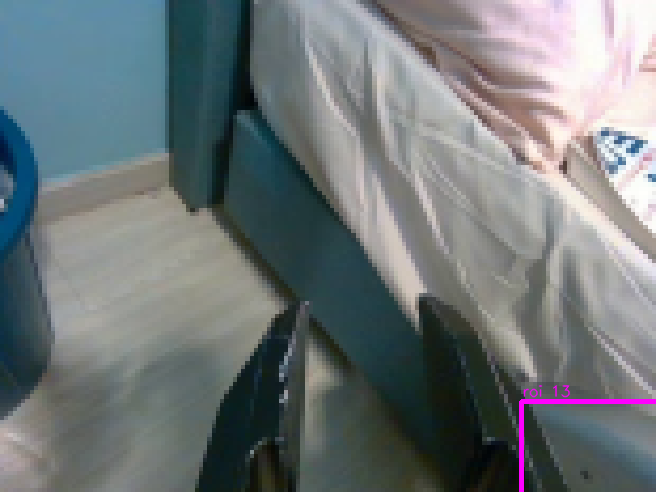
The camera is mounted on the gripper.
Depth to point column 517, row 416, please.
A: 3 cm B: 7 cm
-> B
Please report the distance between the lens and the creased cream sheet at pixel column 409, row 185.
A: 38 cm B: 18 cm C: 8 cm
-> A
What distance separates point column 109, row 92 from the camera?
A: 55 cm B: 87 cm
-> A
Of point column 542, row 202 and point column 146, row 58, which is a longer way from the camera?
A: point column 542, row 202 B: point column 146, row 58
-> B
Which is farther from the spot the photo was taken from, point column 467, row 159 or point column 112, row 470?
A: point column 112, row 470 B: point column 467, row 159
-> A
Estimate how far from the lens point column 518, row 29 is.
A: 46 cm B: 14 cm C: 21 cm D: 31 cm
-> D
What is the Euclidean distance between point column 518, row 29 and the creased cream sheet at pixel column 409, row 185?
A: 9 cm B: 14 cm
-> B
